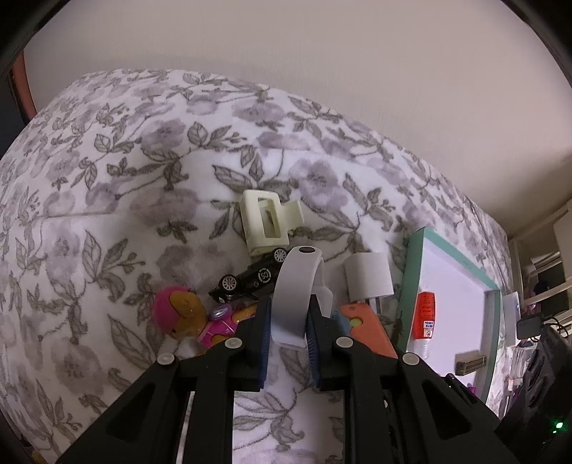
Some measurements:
[request] How far away from the viewer does the floral blanket at (107, 222) sit? Give it in centimetres.
[reply] 16.4 centimetres
[request] Taking the surface at (121, 231) as the reference, how far behind it is the surface at (362, 152) in depth? Give it in centimetres.
[reply] 12.1 centimetres
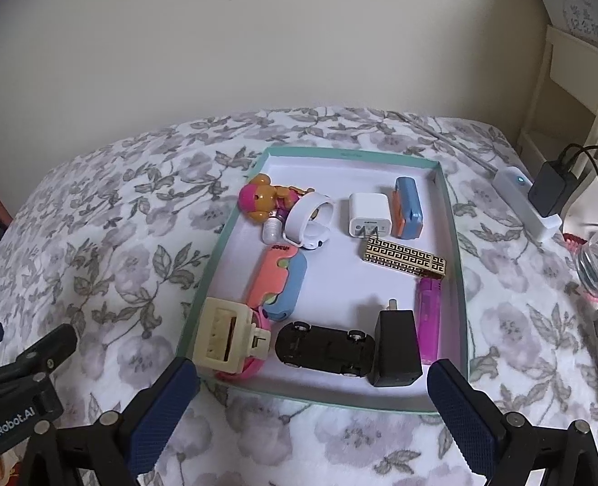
[request] How far away from the viewer does the power strip at (527, 205) sit? Give it in centimetres.
[reply] 27.0 centimetres
[request] Taking the cream hair clip at (226, 337) as the reference, how far behind it is the floral blanket at (101, 248) in depth? Give it in centimetres.
[reply] 14.9 centimetres
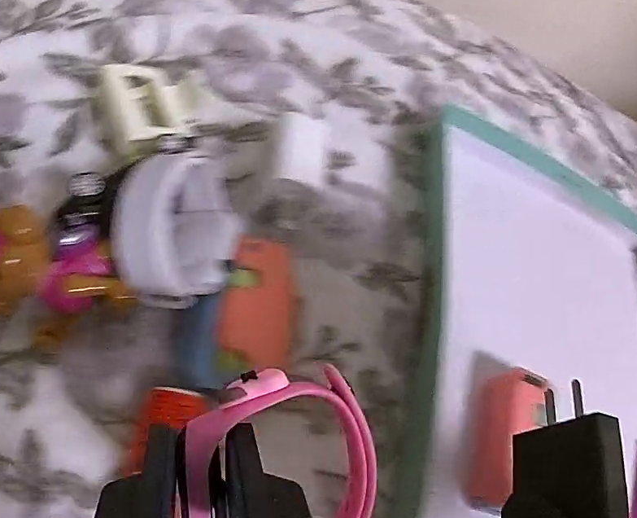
[request] How far away from the viewer does the cream clip at (142, 104) sit? Give it in centimetres.
[reply] 22.7 centimetres
[request] Taking the white charger at (298, 145) as the reference, how far behind it is the surface at (578, 339) in depth? Give it in centimetres.
[reply] 6.3 centimetres
